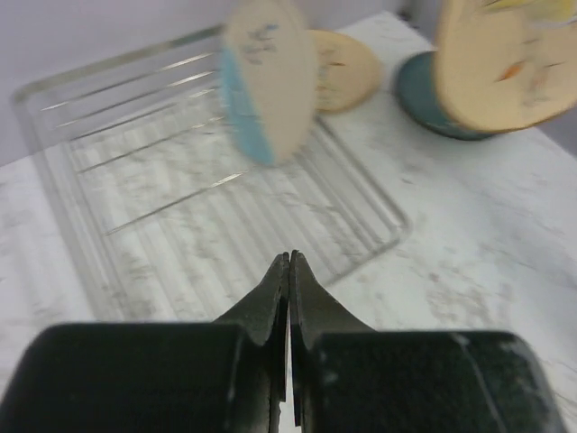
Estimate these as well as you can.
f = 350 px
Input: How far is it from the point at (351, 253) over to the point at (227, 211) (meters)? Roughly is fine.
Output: 0.18 metres
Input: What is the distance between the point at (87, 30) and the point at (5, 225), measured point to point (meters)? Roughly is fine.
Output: 0.27 metres
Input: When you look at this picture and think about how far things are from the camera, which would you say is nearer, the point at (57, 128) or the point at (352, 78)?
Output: The point at (57, 128)
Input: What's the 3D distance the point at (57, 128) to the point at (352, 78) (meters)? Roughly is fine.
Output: 0.47 metres
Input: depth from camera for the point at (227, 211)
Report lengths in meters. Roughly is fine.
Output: 0.49 metres
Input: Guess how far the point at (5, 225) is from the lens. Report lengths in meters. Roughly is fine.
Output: 0.46 metres
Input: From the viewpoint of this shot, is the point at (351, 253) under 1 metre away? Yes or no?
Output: Yes
